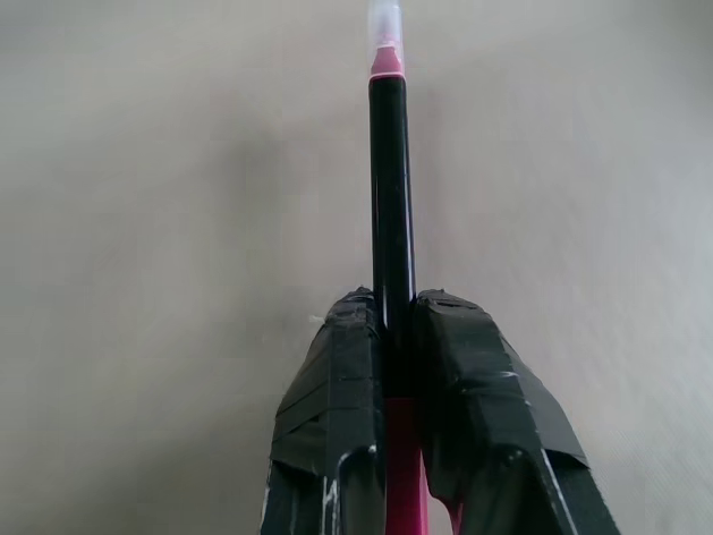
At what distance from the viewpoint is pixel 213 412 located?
0.346 feet

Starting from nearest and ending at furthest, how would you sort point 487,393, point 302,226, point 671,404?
point 487,393
point 671,404
point 302,226

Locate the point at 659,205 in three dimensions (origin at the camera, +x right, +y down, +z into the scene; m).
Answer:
(0.087, -0.018, 0.127)

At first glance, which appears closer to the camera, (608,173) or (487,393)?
(487,393)

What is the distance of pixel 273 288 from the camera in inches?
4.81

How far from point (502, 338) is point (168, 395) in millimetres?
82

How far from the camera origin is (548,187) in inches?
5.16

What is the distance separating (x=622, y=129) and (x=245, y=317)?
12.9 cm

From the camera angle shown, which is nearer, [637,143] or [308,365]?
[308,365]

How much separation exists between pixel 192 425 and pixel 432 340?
0.07 metres

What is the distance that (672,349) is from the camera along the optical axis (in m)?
0.11

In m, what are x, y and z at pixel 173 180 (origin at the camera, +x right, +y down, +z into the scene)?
(-0.058, -0.027, 0.140)

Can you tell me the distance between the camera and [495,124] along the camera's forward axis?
0.14 meters

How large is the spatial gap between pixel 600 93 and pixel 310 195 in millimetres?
102

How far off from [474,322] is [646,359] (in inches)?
2.42

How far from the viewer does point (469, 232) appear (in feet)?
0.41

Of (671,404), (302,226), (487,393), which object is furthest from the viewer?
(302,226)

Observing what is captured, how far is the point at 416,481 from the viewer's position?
8.1cm

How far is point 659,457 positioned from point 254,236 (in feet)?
0.37

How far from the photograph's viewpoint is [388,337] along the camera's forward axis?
8.8 centimetres

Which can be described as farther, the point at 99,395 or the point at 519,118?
the point at 519,118

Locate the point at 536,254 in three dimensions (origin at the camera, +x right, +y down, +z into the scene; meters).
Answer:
(0.049, -0.003, 0.121)

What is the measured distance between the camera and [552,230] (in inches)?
4.90
